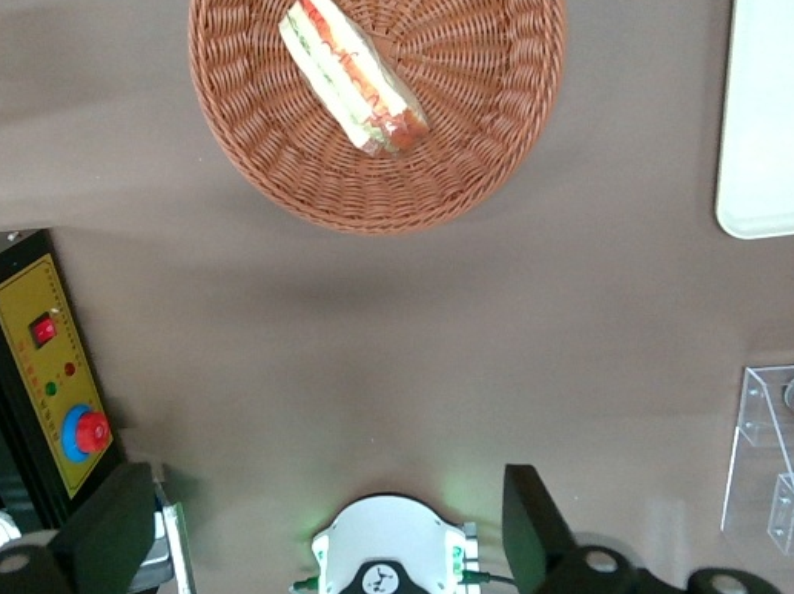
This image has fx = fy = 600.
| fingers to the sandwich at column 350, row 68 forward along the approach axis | 0.30 m |
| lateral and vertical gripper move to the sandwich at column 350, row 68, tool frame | 0.01 m left, 0.16 m up |
